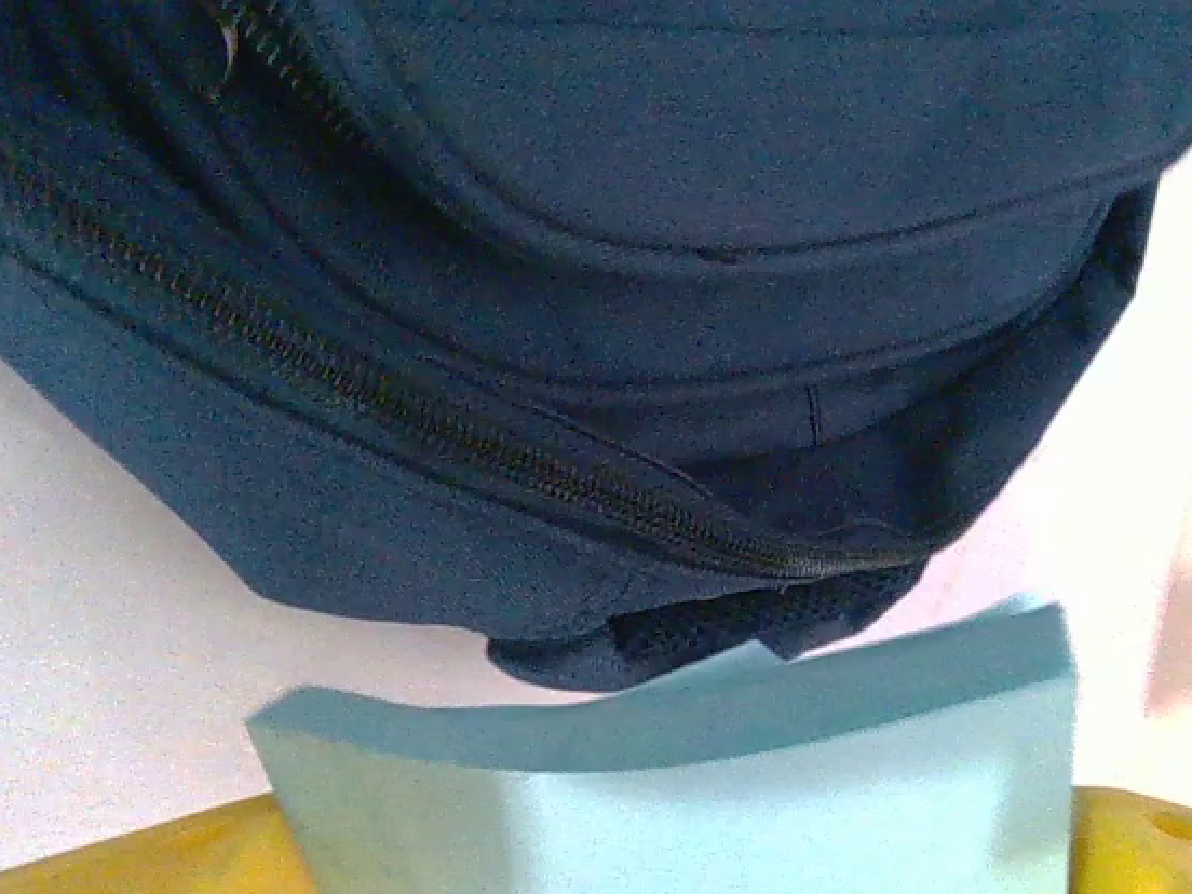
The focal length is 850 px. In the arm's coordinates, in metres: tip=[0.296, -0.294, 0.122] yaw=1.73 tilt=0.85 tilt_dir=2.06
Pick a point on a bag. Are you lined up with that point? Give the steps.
Bag: pixel (601, 335)
Spot straight below the gripper: (293, 630)
Gap right in the image ≈ 0.035 m
Gap up in the image ≈ 0.054 m
Image right, in the arm's axes = (cos(yaw), sin(yaw)) = (cos(1.73), sin(1.73)) = (-0.159, 0.987)
Image up, in the arm's axes = (-sin(yaw), cos(yaw)) = (-0.987, -0.159)
Move = gap right · image right + gap up · image up = 0.035 · (-0.159, 0.987) + 0.054 · (-0.987, -0.159) = (-0.059, 0.026) m
New position = tip + move = (0.296, -0.294) + (-0.059, 0.026) = (0.237, -0.268) m
Length of the move = √((-0.059)² + 0.026²) = 0.064 m
Lined up (within 0.02 m)? 0.064 ≥ 0.02, so no
